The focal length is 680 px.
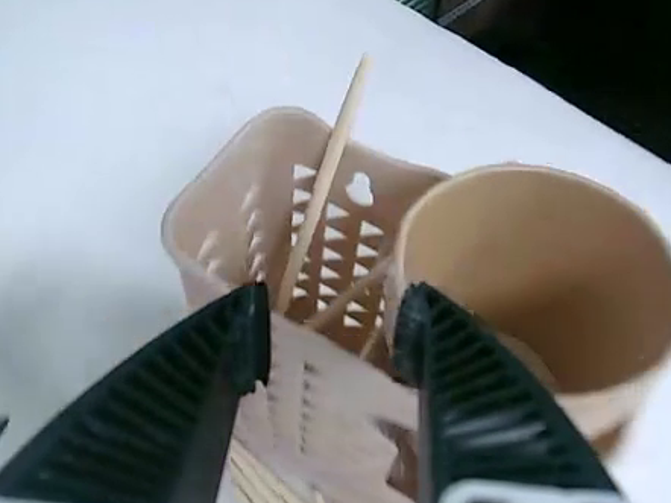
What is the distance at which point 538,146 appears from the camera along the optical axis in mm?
450

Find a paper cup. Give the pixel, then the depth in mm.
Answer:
(547, 287), 229 mm

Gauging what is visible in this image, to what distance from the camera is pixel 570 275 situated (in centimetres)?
21.7

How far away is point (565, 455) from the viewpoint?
0.090 m

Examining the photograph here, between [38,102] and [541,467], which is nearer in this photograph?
[541,467]

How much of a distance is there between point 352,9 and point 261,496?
0.360 meters

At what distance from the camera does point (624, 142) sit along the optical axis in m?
0.456

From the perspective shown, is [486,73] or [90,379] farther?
[486,73]

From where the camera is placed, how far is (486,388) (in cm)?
10.2

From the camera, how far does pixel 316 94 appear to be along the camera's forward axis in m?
0.465

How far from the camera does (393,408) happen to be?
208 mm

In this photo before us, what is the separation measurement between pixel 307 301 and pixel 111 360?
0.351 ft

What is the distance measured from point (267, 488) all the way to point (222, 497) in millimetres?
21

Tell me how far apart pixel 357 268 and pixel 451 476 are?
0.216 metres

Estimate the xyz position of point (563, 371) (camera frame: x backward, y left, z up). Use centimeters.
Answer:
(-22.7, -7.4, -3.9)

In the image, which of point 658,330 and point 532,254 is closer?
point 658,330

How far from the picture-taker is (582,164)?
44.3 cm

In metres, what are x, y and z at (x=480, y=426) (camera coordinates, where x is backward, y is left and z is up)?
(-0.095, -0.020, -0.023)
